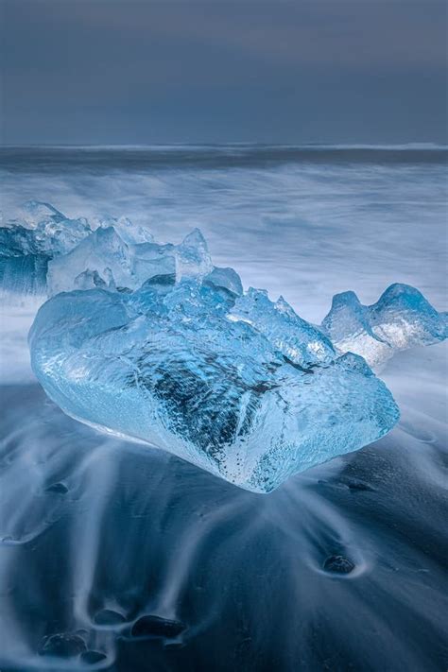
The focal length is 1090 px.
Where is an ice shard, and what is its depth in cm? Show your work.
Position in the image: (205, 380)
Edge pixels: (32, 332), (387, 431)
Span in the image = sqrt((387 - 32)^2 + (431 - 332)^2) = 369 px
True span: about 84.2 cm
Depth = focal length * true span / span in the image = 1090 * 84.2 / 369 = 248.7 cm
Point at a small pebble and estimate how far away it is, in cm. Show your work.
Position in the image: (157, 627)
Edge pixels: (132, 627), (185, 627)
Span in the image = 185 - 132 = 53 px
True span: about 9.6 cm
Depth = focal length * true span / span in the image = 1090 * 9.6 / 53 = 197.4 cm
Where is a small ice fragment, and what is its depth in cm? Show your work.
Position in the image: (384, 323)
Edge pixels: (322, 328), (445, 318)
Span in the image = sqrt((445 - 322)^2 + (328 - 318)^2) = 123 px
True span: about 36.9 cm
Depth = focal length * true span / span in the image = 1090 * 36.9 / 123 = 327.0 cm
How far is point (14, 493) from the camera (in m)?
2.38
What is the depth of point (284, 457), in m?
2.32
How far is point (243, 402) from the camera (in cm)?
231.8
